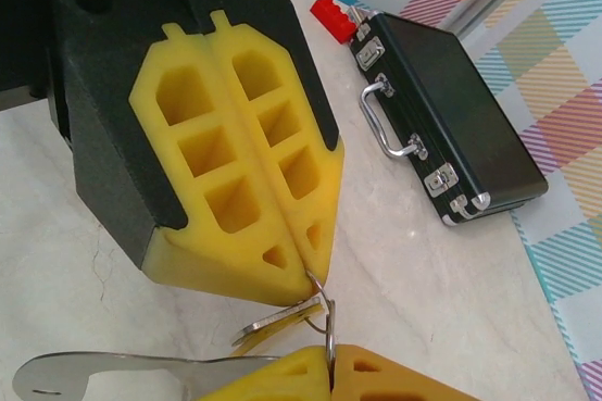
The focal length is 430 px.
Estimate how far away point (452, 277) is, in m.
0.48
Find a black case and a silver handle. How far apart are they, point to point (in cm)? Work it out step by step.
Black case: pixel (477, 171), depth ≈ 49.5 cm
Silver handle: pixel (414, 147), depth ≈ 51.9 cm
Difference across the image ≈ 7.5 cm
Depth difference = 51.9 - 49.5 = 2.4 cm
Distance = √(difference across the image² + depth difference²) = √(7.5² + 2.4²) = 7.9 cm
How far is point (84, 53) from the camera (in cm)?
7.4
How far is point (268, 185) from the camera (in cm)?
9.3
